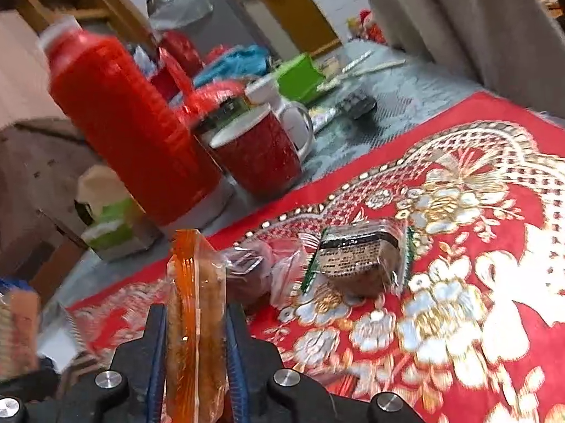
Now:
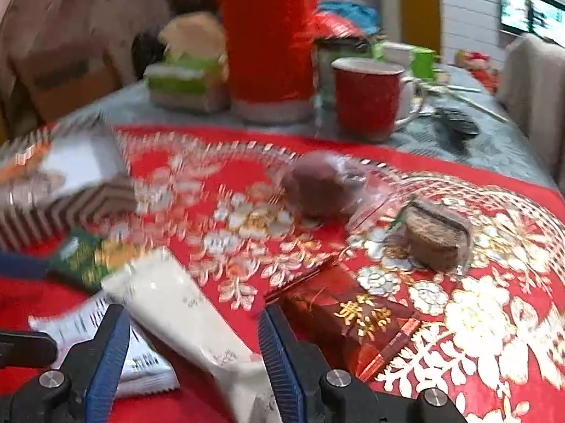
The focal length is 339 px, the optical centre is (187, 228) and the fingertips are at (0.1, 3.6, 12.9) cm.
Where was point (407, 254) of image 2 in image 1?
[340, 296]
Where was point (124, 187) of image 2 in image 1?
[87, 363]
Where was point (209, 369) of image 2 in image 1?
out of view
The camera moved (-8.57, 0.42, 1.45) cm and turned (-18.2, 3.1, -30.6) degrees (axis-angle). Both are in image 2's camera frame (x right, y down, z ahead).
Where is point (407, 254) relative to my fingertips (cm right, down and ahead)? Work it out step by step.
Same point in image 1: (340, 296)
Lens distortion: too large to triangulate
Estimated depth ≈ 20.2 cm
Right of the camera ≈ 15.5 cm
Down from the camera ≈ 1.8 cm
From the fingertips = (right, down, depth) - fingertips = (15.5, 1.8, 20.2) - (0.1, 3.6, 12.9) = (15.4, -1.8, 7.3) cm
Between the fingers? no
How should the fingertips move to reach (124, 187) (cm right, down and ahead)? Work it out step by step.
Same point in image 1: (87, 363)
Lens distortion: too large to triangulate
Estimated depth ≈ 28.1 cm
Right of the camera = (x - centre x) * depth / focal length = (124 - 187) * 28.1 / 339 = -5.2 cm
Down from the camera = (y - centre y) * depth / focal length = (187 - 228) * 28.1 / 339 = -3.4 cm
From the fingertips = (right, down, depth) - fingertips = (-5.2, -3.4, 28.1) - (0.1, 3.6, 12.9) = (-5.3, -7.0, 15.2) cm
Between the fingers? no
